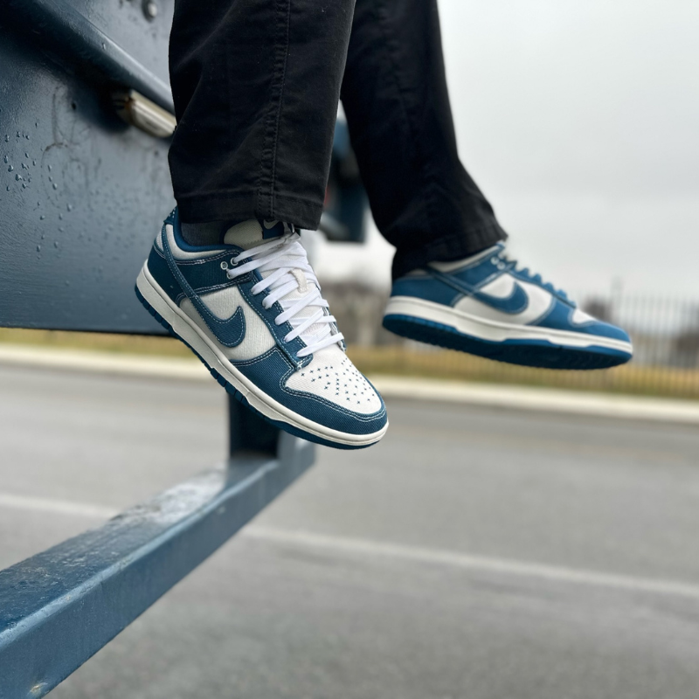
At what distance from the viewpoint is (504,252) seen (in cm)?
112

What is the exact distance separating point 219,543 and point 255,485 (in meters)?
0.21

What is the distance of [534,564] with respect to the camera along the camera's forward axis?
2.53 meters

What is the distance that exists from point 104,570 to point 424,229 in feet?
2.12

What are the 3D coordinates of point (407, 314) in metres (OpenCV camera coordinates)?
(0.09, -0.05, 1.06)

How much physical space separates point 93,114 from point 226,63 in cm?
25

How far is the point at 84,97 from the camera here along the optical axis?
0.90 m

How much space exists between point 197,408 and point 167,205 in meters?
5.85

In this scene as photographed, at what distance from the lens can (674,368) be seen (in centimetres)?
1252

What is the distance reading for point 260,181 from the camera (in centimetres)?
78

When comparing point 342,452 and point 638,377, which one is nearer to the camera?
point 342,452

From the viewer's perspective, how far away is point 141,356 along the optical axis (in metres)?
13.4

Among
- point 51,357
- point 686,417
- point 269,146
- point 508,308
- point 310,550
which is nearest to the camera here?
point 269,146

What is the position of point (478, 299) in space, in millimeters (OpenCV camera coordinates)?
(199, -78, 1083)

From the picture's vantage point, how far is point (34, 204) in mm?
827

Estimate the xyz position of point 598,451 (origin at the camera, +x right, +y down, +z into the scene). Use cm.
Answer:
(197, 81, 555)

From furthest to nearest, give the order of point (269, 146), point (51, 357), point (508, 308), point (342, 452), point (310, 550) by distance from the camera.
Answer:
point (51, 357), point (342, 452), point (310, 550), point (508, 308), point (269, 146)

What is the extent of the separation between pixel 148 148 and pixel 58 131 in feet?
0.77

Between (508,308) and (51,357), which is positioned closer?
(508,308)

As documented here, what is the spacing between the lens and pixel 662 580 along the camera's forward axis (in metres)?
2.42

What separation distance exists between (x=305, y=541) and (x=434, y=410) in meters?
5.92

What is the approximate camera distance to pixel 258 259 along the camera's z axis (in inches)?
34.4

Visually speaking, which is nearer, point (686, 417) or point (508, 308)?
point (508, 308)
